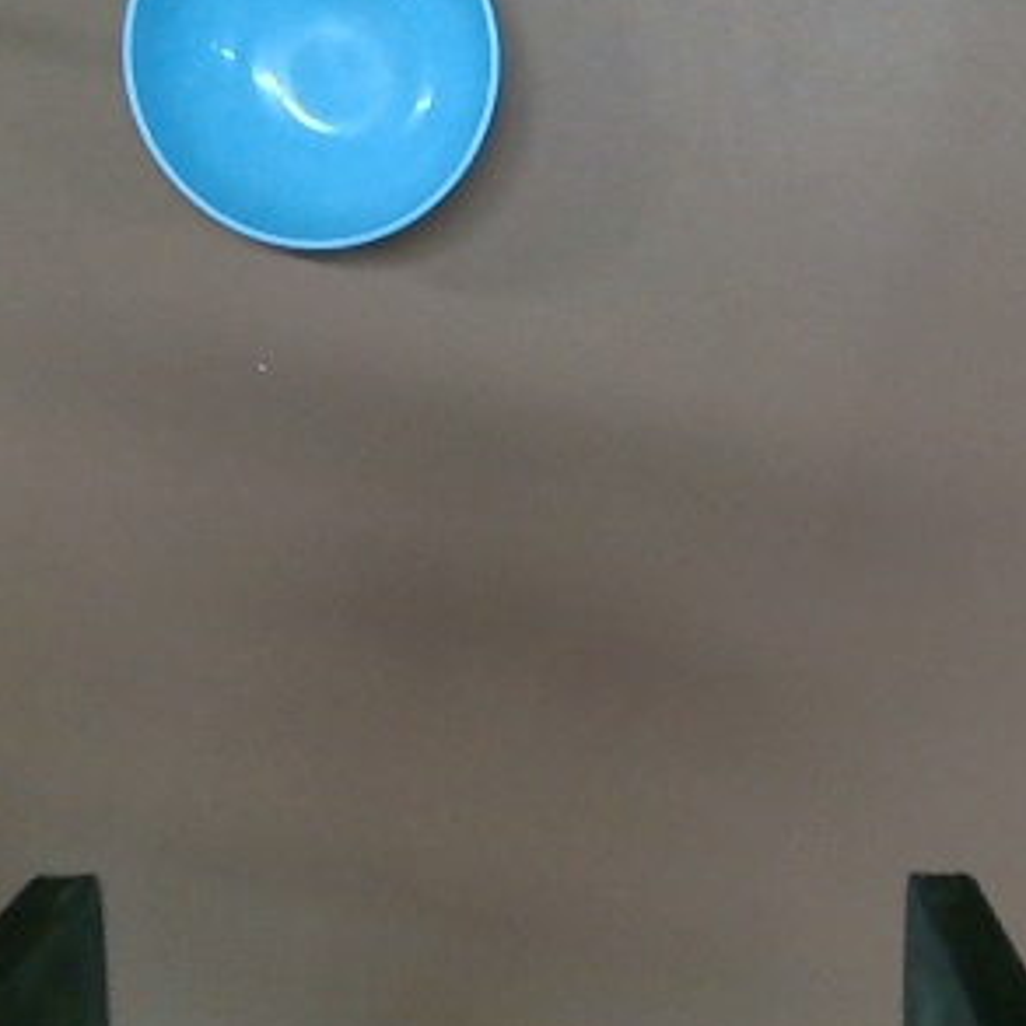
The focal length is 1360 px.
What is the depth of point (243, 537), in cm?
56.4
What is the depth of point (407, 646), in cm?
57.0
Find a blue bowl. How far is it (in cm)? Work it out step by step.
Position in the image: (309, 15)
Endpoints: (124, 54), (498, 54)
Size in pixels = 498 - 124 = 374 px
True size ≈ 13.4 cm
Distance = focal length × true size / size in pixels = 1360 × 13.4 / 374 = 48.7 cm
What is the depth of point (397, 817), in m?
0.583
